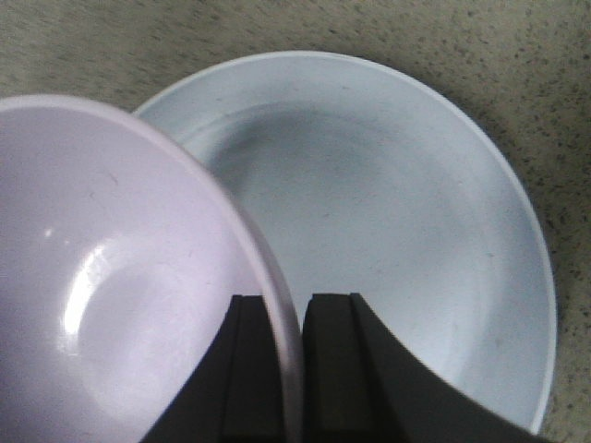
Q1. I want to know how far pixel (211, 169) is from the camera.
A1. around 224 mm

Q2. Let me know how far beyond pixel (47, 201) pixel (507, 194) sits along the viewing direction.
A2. around 41 mm

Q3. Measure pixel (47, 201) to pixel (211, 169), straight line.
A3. around 90 mm

